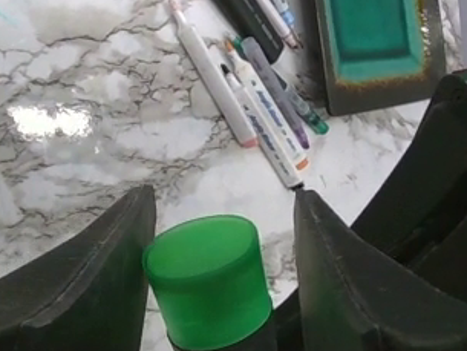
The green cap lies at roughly 13.4 cm from the camera.
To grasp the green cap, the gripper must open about 2.6 cm.
